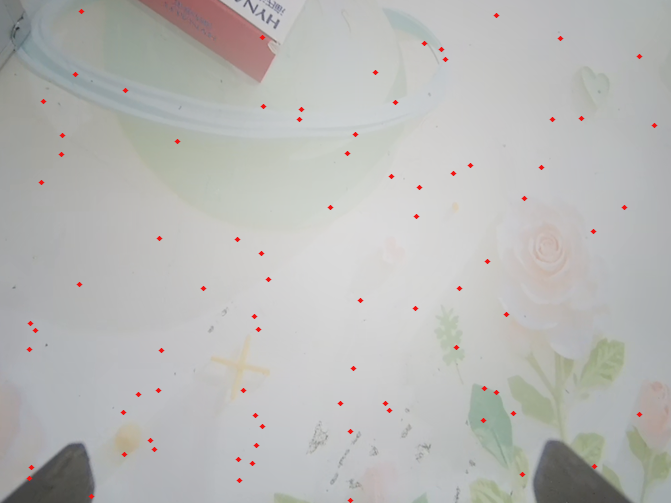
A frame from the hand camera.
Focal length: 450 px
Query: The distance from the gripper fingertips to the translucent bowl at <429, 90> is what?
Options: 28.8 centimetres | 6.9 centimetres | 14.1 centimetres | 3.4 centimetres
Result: 28.8 centimetres
